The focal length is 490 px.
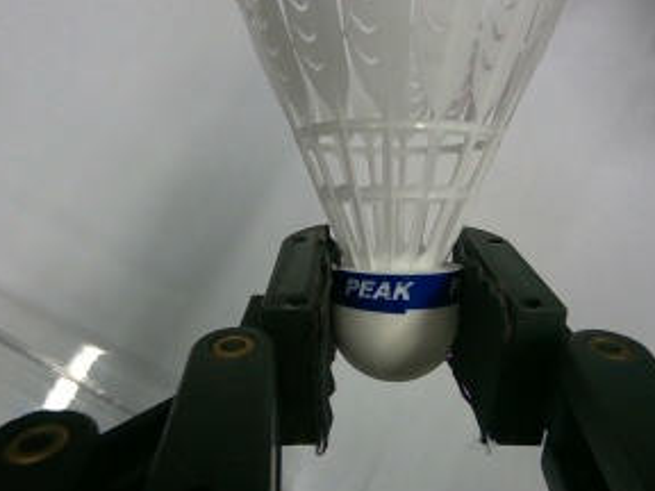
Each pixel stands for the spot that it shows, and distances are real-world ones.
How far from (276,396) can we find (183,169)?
23.2 centimetres

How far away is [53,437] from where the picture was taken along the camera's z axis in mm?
59

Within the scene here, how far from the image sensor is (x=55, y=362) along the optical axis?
0.256 metres

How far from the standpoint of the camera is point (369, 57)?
0.071 metres

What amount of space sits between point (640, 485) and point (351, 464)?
22.6 centimetres

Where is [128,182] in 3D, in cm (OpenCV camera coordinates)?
(-10.9, -3.4, 27.4)

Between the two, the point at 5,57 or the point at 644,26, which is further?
the point at 644,26

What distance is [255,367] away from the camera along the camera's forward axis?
0.220ft

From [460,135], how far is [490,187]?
0.718 feet

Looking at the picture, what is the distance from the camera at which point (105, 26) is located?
0.290 meters

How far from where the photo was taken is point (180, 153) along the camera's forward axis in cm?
27.9

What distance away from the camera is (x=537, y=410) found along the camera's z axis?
77mm

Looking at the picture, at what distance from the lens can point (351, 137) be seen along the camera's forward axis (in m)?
0.078

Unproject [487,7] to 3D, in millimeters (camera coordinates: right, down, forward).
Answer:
(23, -33, 69)

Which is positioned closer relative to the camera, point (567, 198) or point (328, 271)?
point (328, 271)

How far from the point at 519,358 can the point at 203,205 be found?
8.88 inches

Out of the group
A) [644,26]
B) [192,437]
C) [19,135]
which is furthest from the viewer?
[644,26]

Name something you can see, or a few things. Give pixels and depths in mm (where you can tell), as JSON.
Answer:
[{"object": "blue band", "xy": [399, 289]}, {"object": "white plastic shuttlecock", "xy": [399, 151], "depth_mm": 77}]
